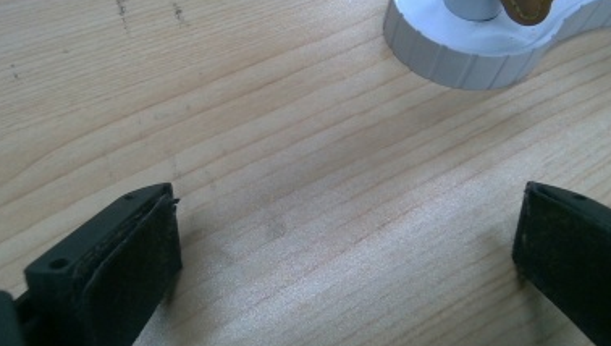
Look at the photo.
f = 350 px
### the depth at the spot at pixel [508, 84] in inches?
4.8

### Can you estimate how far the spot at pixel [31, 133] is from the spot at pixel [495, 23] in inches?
6.3

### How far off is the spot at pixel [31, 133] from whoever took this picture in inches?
4.6

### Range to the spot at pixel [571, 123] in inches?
4.5

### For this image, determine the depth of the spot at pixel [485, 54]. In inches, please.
4.4

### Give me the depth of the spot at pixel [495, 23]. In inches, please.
4.7

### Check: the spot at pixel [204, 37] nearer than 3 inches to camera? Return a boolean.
False

